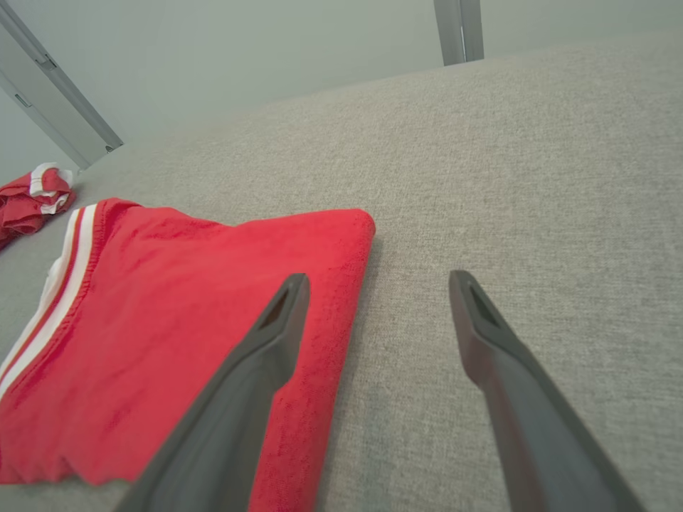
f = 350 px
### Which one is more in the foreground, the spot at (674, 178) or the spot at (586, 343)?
The spot at (586, 343)

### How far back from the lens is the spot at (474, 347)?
Approximately 3.3 inches

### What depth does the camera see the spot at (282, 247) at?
Approximately 7.6 inches

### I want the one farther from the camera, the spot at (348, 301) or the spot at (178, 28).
The spot at (178, 28)

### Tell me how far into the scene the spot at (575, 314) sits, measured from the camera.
Approximately 5.1 inches

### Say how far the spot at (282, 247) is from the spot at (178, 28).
Approximately 29.1 inches

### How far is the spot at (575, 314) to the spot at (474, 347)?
Approximately 2.9 inches

